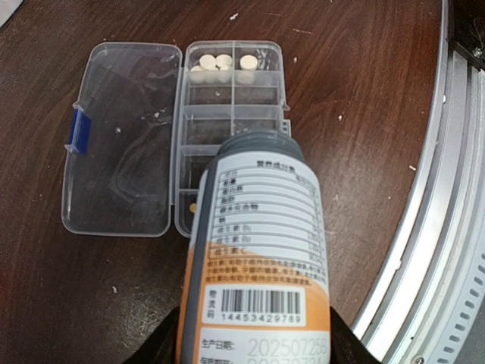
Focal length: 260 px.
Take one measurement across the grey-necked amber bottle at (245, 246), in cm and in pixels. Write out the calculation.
Real span: about 4.5 cm
Edges: (189, 246), (325, 246)
Apparent span = 325 - 189 = 136 px
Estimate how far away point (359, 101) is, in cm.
17.0
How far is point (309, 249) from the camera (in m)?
0.074
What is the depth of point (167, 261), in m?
0.151
